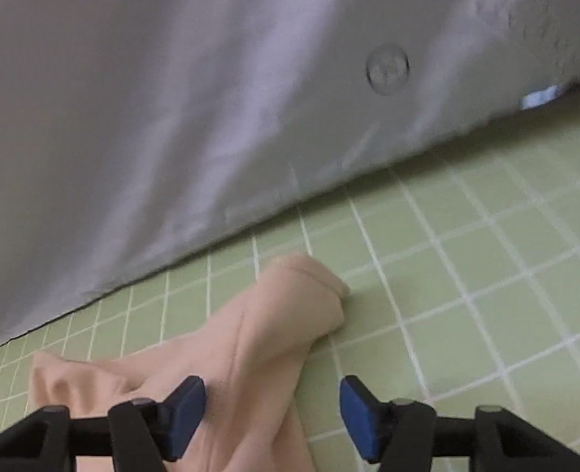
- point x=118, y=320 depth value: 29 centimetres
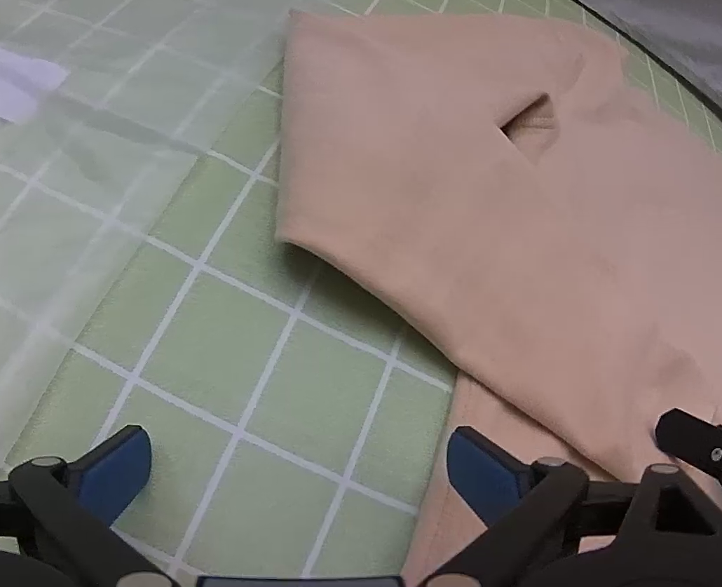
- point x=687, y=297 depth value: 27 centimetres
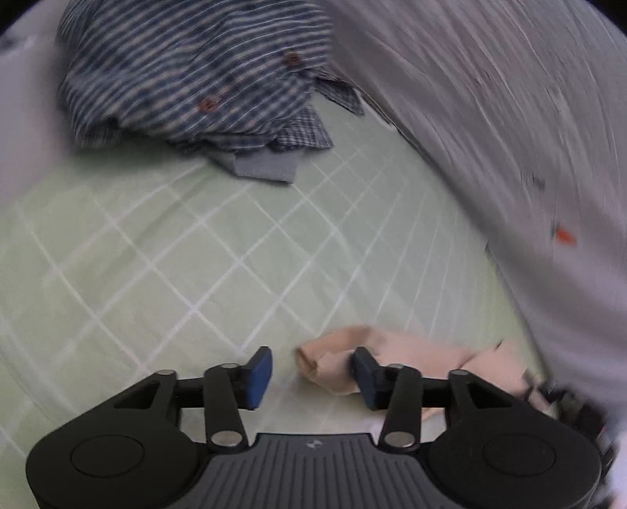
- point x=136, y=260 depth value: 16 centimetres
